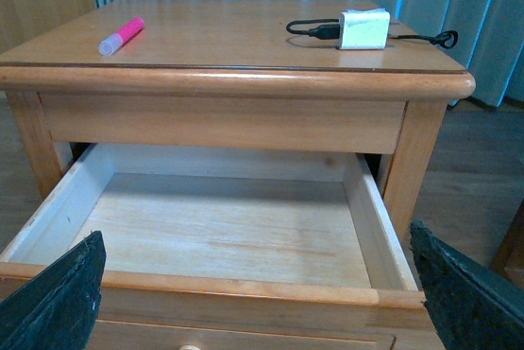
<question>Which horizontal direction does the drawer located at (254,255) take toward the pink marker located at (113,43) in this image, right or left?</question>
<answer>left</answer>
<question>Which vertical direction in the image leads the gripper away from the drawer located at (254,255)?</question>
<answer>up</answer>
<question>Up or down: where is the drawer located at (254,255) in the image relative to the pink marker located at (113,43)?</question>
<answer>down</answer>
